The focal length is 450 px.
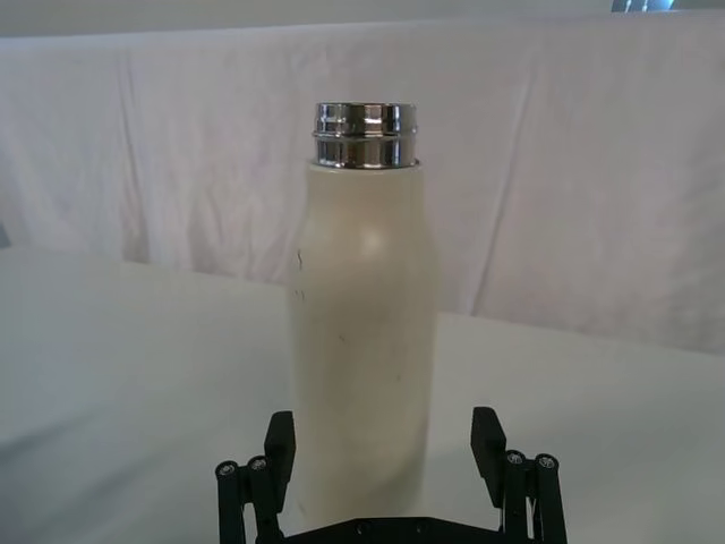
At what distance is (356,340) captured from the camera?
16.1 cm

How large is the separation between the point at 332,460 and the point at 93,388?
28.8 cm

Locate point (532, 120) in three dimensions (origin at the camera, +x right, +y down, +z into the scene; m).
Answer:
(0.174, -0.166, 0.465)

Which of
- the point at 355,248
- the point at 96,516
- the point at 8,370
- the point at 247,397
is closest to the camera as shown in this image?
the point at 355,248

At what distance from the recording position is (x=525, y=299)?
0.530 meters

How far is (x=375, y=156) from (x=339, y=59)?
42.4cm

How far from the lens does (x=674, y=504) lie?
27.0 centimetres

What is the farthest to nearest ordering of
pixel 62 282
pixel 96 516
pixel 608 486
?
pixel 62 282 > pixel 608 486 > pixel 96 516

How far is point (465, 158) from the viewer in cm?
49.9

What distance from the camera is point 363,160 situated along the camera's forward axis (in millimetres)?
150

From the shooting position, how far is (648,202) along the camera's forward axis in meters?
0.459

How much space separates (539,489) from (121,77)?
719mm

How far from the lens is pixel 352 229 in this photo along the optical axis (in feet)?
0.504

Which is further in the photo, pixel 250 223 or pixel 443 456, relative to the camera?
pixel 250 223

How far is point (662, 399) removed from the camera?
0.366 meters

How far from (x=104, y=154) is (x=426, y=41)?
51.2 cm

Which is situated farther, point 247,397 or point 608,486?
point 247,397

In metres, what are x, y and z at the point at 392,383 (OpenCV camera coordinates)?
(0.010, 0.040, 0.171)

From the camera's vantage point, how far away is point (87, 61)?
63.3 cm

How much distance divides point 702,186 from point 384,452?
1.476 feet

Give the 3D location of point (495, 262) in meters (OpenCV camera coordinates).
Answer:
(0.152, -0.020, 0.526)

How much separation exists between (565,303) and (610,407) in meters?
0.181

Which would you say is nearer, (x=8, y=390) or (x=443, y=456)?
(x=443, y=456)
